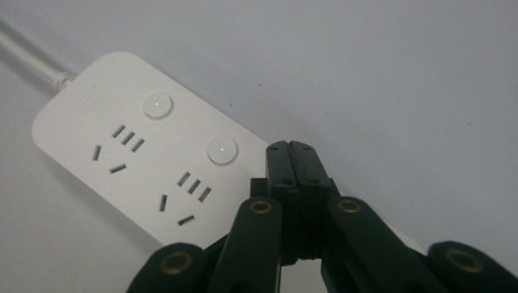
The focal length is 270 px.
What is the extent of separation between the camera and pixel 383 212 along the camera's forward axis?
15.8 centimetres

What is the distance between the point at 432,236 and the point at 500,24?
0.177m

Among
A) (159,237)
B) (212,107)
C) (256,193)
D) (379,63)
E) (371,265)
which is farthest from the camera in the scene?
(379,63)

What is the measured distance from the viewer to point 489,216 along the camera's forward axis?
160 mm

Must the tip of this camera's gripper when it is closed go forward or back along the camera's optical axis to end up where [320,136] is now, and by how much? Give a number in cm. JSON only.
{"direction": "forward", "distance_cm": 5.6}

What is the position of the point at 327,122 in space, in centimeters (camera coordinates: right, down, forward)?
(4.5, -1.6, 17.2)

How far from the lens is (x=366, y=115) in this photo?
175 millimetres

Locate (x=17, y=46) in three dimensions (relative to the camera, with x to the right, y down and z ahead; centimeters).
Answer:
(-15.9, -6.7, 17.5)

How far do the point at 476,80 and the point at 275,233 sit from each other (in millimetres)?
211

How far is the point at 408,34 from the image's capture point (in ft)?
0.647

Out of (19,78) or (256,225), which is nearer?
(256,225)

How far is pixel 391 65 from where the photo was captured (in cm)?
18.8

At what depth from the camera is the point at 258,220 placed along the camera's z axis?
0.220 feet

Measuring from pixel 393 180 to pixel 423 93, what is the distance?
0.069m

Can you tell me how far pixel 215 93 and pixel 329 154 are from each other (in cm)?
8.2

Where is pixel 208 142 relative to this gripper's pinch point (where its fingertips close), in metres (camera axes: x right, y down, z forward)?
(-0.033, -0.011, 0.018)

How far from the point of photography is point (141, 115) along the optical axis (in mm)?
133

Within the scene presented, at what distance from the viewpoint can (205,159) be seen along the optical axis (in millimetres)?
128

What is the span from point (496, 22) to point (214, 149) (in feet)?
0.794

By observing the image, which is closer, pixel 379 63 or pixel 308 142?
pixel 308 142

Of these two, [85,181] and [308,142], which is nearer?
[85,181]

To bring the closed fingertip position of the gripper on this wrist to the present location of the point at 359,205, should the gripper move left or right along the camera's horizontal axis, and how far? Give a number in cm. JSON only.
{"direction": "right", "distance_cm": 1.9}

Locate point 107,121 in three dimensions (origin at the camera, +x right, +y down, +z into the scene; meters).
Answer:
(-0.074, -0.013, 0.130)

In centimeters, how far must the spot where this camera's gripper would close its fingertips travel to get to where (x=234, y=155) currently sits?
2.5

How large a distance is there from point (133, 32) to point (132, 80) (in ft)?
0.223

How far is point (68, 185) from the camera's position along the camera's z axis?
5.91 inches

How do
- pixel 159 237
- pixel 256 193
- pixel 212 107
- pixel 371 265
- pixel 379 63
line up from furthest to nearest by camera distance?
pixel 379 63
pixel 212 107
pixel 159 237
pixel 256 193
pixel 371 265
